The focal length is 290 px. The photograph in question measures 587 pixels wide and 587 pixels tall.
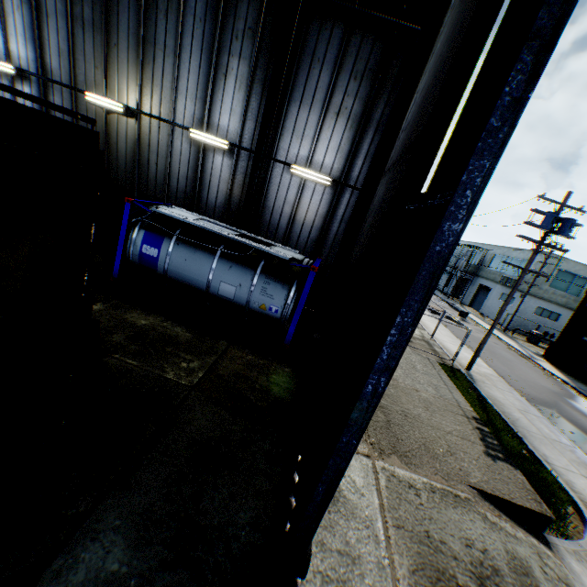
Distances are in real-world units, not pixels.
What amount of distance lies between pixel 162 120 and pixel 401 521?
1451cm

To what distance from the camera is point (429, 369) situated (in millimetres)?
13070

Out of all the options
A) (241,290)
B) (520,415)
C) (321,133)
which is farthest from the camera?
(520,415)

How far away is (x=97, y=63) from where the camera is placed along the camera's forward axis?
11422 mm

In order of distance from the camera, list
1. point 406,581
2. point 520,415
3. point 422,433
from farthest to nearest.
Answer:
1. point 520,415
2. point 422,433
3. point 406,581

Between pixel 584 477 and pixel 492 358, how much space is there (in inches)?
508

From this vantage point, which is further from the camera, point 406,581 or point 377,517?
point 377,517

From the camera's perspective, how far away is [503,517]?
21.4 feet

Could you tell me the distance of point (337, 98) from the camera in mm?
10406

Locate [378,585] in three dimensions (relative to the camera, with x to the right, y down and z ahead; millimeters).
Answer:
(1214, 4180, 4199)

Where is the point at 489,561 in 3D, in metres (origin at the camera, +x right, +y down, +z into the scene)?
(3.43, 4.70, 5.14)

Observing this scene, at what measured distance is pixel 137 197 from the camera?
13.5m

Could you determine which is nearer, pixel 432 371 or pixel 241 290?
pixel 241 290

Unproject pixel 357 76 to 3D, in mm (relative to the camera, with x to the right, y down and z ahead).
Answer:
(2177, -7408, 10023)

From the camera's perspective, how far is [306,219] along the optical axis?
12469 mm

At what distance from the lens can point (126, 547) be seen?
3.65 metres

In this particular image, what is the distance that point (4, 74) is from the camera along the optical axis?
40.4ft

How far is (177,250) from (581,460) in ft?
54.2

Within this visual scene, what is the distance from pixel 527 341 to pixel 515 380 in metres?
19.7

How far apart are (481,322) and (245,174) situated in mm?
34535

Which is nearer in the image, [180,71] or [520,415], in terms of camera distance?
[180,71]

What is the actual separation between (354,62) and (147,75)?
308 inches

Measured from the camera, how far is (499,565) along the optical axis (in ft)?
16.9
